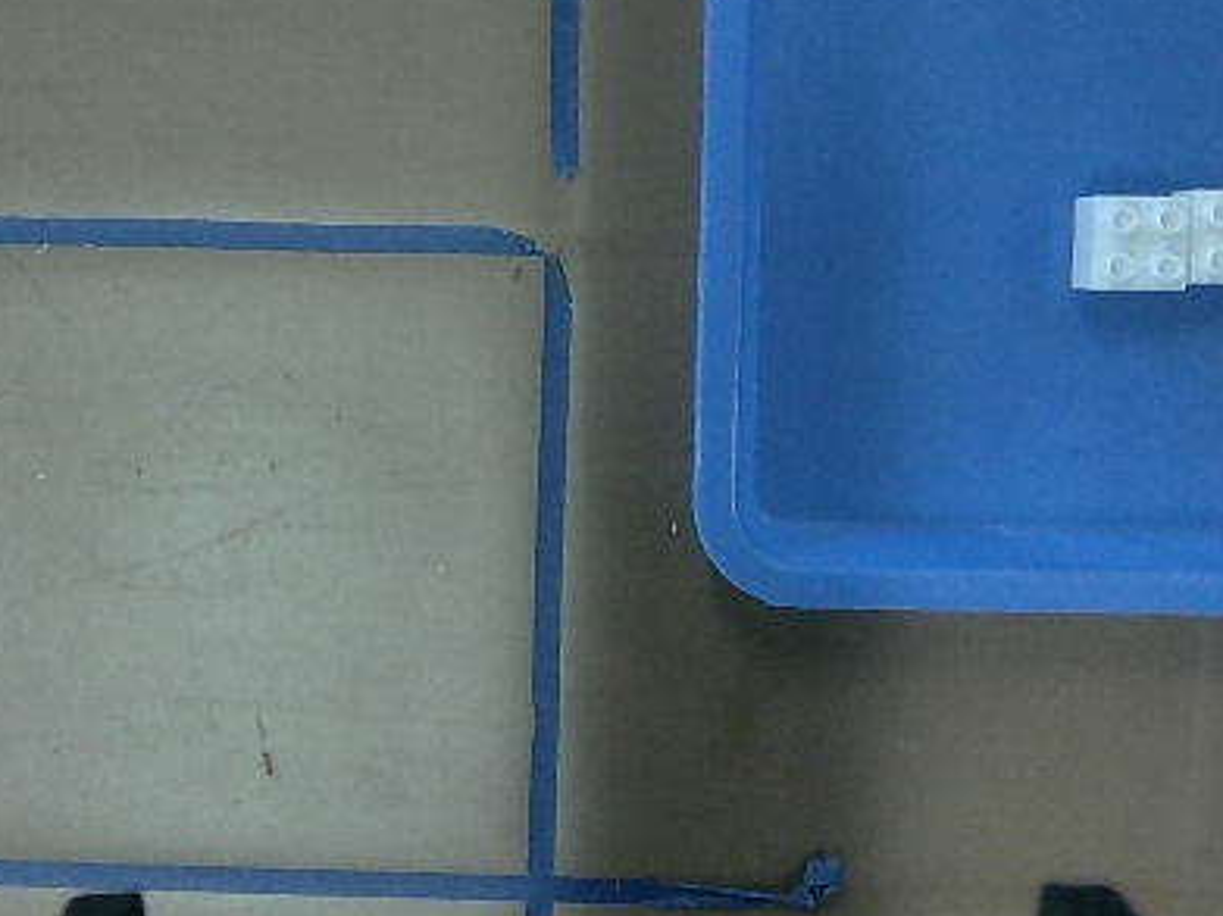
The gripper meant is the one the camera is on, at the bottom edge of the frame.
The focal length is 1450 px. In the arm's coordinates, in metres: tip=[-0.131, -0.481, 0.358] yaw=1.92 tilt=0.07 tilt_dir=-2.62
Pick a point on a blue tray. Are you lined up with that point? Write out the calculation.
Blue tray: at (983, 20)
Going straight down, the gripper lands at: (542, 497)
Offset right in the image ≈ 0.157 m
Offset up in the image ≈ 0.165 m
Image right, in the arm's axes = (cos(yaw), sin(yaw)) = (cos(1.92), sin(1.92)) = (-0.342, 0.940)
Image up, in the arm's axes = (-sin(yaw), cos(yaw)) = (-0.940, -0.342)
Move = offset right × image right + offset up × image up = 0.157 × (-0.342, 0.940) + 0.165 × (-0.940, -0.342) = (-0.209, 0.091) m
Goal = tip + move = (-0.131, -0.481) + (-0.209, 0.091) = (-0.340, -0.390) m
Length of the move = √((-0.209)² + 0.091²) = 0.228 m
Lined up (within 0.02 m)? 0.228 ≥ 0.02, so no
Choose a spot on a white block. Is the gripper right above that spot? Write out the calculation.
White block: at (1127, 239)
Going straight down, the gripper lands at: (542, 497)
Offset right in the image ≈ 0.199 m
Offset up in the image ≈ 0.087 m
Image right, in the arm's axes = (cos(yaw), sin(yaw)) = (cos(1.92), sin(1.92)) = (-0.342, 0.940)
Image up, in the arm's axes = (-sin(yaw), cos(yaw)) = (-0.940, -0.342)
Move = offset right × image right + offset up × image up = 0.199 × (-0.342, 0.940) + 0.087 × (-0.940, -0.342) = (-0.150, 0.157) m
Goal = tip + move = (-0.131, -0.481) + (-0.150, 0.157) = (-0.281, -0.324) m
Length of the move = √((-0.150)² + 0.157²) = 0.217 m
Lined up (within 0.02 m)? 0.217 ≥ 0.02, so no
